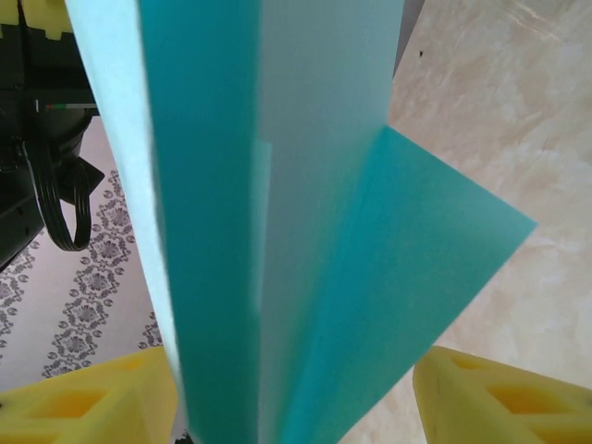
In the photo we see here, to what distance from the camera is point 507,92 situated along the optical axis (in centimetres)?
32.5

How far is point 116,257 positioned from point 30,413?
669mm

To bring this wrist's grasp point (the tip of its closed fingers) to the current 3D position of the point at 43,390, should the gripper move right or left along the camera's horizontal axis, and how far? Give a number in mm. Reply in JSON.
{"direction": "left", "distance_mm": 49}

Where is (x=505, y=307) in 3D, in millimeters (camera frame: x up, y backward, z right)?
(-56, -247, 143)

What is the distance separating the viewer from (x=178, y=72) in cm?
4.1

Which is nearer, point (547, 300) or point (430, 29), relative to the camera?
point (547, 300)

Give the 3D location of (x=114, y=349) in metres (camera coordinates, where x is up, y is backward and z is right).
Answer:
(-0.239, -0.702, -0.354)

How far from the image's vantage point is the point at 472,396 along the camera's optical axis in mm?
65

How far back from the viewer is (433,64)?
484 millimetres

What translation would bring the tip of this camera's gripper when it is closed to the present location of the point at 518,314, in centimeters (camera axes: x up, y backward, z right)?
(-2.3, -14.3, 14.5)

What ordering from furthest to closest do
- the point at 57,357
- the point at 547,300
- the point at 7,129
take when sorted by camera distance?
the point at 57,357 > the point at 547,300 > the point at 7,129

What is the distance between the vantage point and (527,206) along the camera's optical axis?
26.1 cm

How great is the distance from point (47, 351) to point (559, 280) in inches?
31.65

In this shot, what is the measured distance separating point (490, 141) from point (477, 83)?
88 millimetres

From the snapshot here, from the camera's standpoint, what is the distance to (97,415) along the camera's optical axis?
0.198 feet

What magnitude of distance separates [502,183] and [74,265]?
2.235 feet

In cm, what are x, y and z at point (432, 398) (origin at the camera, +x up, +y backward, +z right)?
(-3.9, -8.2, 3.1)

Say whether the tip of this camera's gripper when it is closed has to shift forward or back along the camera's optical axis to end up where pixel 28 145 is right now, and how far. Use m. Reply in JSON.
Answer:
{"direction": "forward", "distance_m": 0.047}

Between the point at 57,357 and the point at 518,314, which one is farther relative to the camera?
the point at 57,357

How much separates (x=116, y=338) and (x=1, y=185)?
0.592 m

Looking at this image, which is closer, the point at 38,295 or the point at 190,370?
the point at 190,370

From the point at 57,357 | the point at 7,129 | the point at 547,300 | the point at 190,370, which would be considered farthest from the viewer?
the point at 57,357

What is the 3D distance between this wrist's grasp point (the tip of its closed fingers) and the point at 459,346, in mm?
224

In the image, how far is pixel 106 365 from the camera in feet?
0.256

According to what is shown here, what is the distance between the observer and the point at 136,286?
2.244 ft

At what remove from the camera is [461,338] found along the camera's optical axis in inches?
10.78

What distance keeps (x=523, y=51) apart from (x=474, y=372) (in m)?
0.356
